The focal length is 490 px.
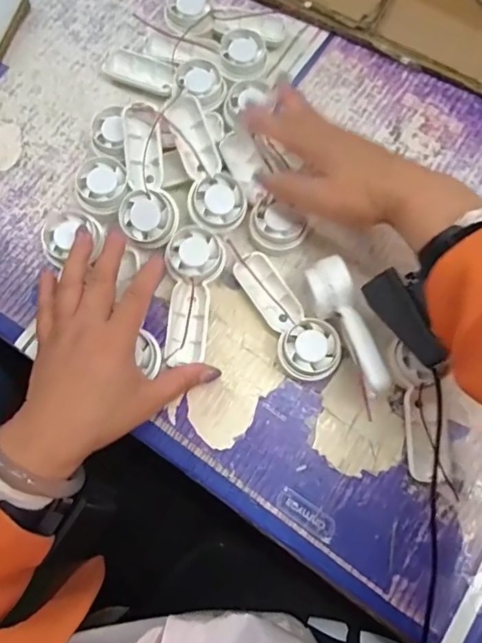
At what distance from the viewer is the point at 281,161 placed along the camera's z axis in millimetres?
425

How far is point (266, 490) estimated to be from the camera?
1.185 ft

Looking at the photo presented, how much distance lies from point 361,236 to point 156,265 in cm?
17.5

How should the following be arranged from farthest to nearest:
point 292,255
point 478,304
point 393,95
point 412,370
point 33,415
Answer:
point 393,95, point 292,255, point 412,370, point 33,415, point 478,304

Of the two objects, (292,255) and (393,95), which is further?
(393,95)

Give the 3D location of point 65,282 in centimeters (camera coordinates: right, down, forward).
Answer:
(-12.5, -2.8, 35.0)

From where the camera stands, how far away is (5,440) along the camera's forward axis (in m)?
0.31

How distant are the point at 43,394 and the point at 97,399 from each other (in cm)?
3.6

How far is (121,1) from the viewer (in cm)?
47.0

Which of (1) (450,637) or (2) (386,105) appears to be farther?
(2) (386,105)

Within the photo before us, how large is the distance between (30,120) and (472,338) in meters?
0.40

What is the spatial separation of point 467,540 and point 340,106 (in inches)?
14.80

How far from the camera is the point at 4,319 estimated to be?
1.280ft

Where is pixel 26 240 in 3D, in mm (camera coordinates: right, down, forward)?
(-179, -67, 407)

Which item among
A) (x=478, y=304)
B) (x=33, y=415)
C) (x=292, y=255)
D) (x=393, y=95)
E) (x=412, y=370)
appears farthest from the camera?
(x=393, y=95)

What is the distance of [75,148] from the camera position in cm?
42.9

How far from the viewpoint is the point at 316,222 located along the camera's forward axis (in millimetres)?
422

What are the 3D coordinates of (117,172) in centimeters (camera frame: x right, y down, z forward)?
(-10.0, -12.1, 39.5)

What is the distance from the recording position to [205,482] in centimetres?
36.3

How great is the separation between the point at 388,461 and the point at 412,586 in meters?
0.09

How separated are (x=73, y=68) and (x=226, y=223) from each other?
21.7cm

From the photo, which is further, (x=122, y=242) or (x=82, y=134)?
(x=82, y=134)

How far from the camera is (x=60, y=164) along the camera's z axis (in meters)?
0.42
